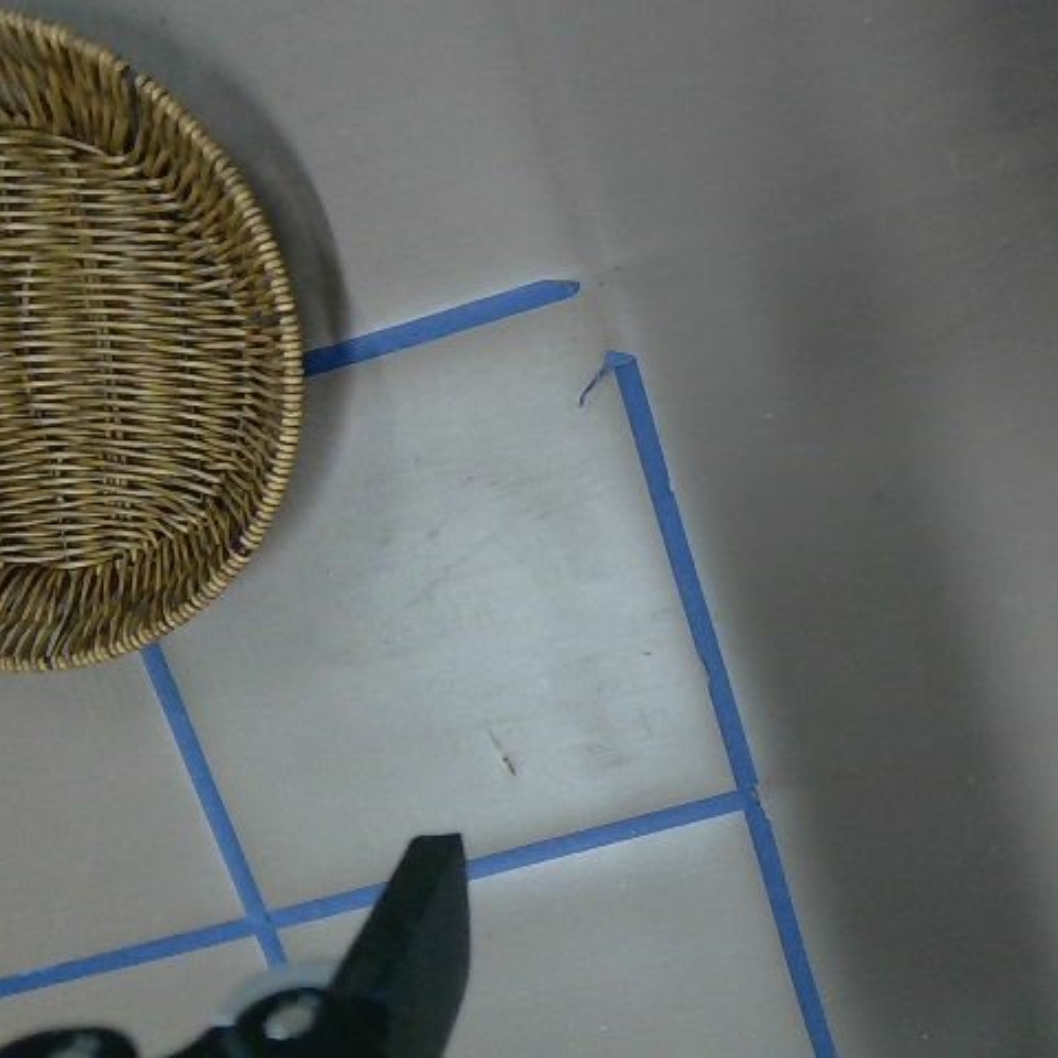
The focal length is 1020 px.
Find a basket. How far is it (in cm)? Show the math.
Position in the image: (131, 331)
Opposite edges: (132, 71), (132, 649)
Apparent span = 649 - 71 = 578 px
True span ≈ 21.5 cm
Distance = focal length * true span / apparent span = 1020 * 21.5 / 578 = 37.9 cm
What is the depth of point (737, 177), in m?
0.40
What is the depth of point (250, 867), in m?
0.46
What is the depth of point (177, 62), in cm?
39.4
